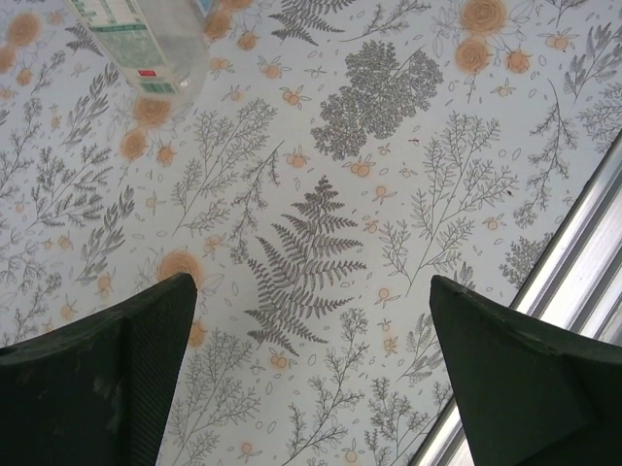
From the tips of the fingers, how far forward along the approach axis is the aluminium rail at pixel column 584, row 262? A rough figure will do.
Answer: approx. 4 inches
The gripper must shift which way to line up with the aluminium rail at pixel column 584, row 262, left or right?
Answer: right
